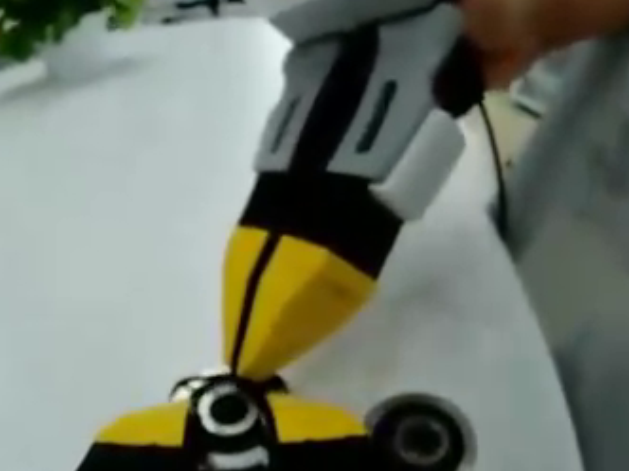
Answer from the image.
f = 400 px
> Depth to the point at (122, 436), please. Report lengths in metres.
0.076 metres
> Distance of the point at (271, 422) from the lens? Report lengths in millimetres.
102 millimetres
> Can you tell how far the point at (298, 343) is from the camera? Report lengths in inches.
4.6 inches
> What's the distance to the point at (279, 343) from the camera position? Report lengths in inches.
4.5 inches
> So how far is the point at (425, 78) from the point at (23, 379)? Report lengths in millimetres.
196 millimetres
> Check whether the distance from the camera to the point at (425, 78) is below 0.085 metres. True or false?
false
